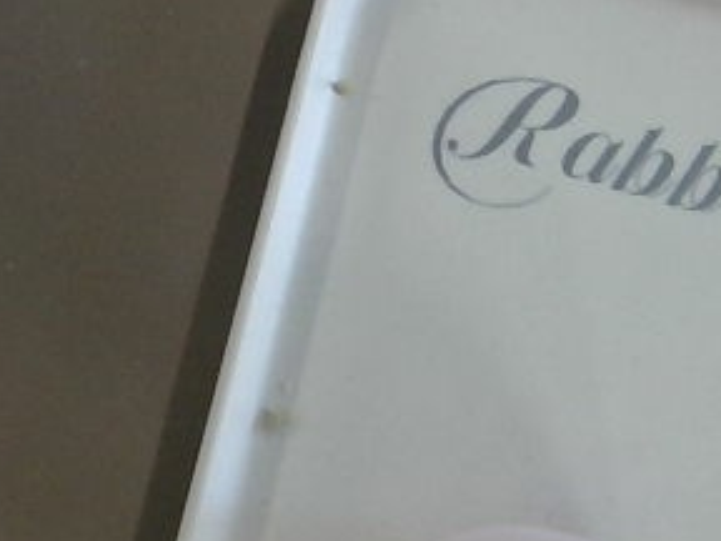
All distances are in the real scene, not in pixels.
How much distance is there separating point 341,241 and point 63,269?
5.2 centimetres

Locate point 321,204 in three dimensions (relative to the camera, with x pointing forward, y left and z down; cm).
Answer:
(21.9, 0.7, -1.3)

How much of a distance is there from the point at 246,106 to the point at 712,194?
93 millimetres

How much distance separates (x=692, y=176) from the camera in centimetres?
23.4

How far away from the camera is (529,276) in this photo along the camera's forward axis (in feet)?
0.740

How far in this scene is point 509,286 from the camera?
22.5cm

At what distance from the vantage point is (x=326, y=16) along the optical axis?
21.4cm

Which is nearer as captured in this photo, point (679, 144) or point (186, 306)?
point (186, 306)

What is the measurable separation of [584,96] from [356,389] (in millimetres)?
73

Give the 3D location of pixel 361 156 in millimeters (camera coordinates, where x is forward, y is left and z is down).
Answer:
(222, 0, -22)

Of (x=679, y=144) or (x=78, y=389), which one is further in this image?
(x=679, y=144)

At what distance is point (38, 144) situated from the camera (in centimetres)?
21.2

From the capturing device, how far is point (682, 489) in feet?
0.742

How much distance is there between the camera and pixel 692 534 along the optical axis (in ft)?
0.740

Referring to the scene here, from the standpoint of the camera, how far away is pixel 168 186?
8.49 inches

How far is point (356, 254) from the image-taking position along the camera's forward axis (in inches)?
8.65

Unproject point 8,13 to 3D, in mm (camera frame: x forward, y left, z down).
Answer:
(214, 66, -48)

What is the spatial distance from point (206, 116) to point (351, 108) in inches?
1.09

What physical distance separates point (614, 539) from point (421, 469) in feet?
0.126

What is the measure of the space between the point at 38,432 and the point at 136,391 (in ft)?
0.061
